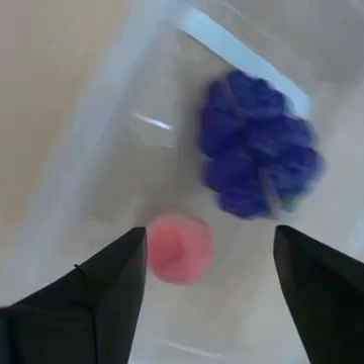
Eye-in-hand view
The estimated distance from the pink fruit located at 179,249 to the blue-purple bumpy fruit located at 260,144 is 0.06 m.
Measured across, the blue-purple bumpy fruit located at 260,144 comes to 0.06 m.
